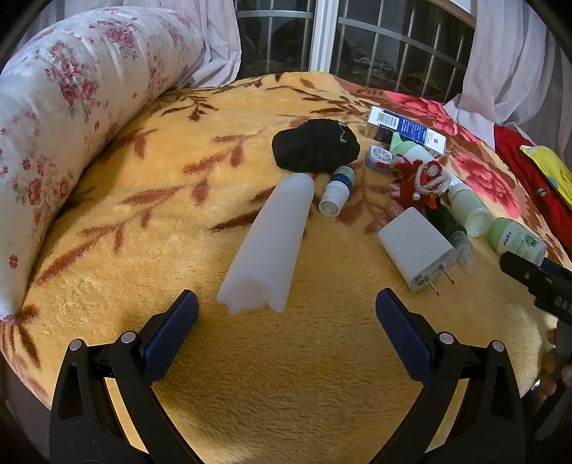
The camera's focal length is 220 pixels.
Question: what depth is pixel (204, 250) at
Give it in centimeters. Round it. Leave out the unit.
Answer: 14

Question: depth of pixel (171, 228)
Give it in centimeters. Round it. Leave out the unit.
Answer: 15

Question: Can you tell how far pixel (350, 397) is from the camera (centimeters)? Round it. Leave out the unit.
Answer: 8

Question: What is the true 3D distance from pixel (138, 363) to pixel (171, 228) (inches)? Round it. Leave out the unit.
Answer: 4

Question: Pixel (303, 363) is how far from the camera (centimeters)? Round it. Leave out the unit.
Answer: 9

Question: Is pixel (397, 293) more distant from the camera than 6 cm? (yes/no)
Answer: Yes.

